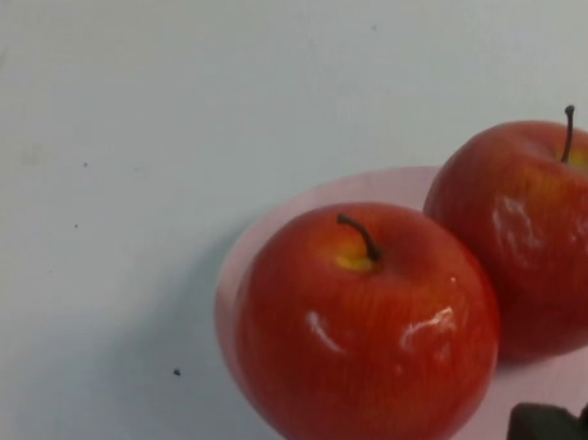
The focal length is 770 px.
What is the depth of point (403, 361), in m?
0.200
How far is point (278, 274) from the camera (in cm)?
21.6
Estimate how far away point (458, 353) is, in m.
0.206
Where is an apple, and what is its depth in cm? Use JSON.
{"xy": [369, 323], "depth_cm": 20.1}
